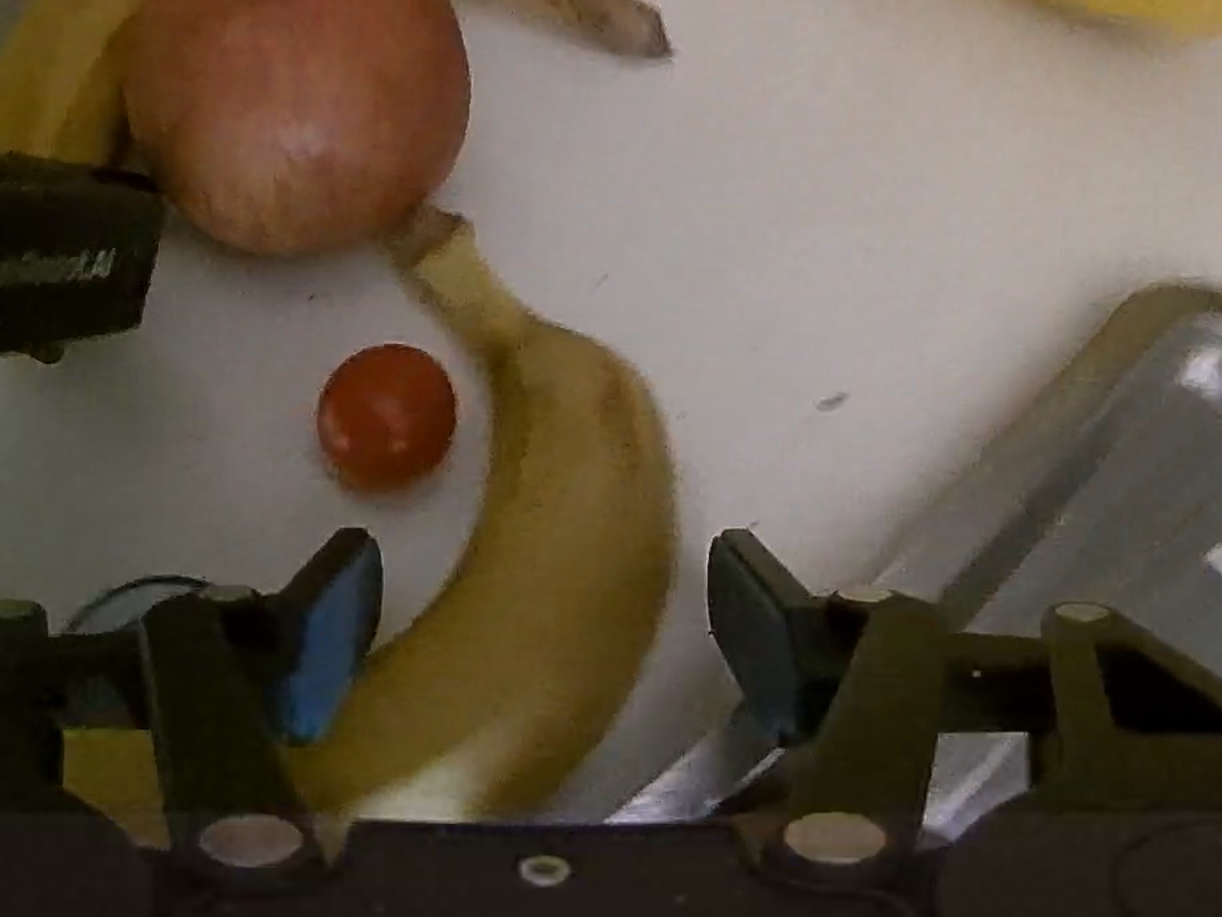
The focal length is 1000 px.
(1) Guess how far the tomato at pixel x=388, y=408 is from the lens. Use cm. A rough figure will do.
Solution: about 16 centimetres
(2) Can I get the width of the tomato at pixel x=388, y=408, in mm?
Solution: about 25 millimetres
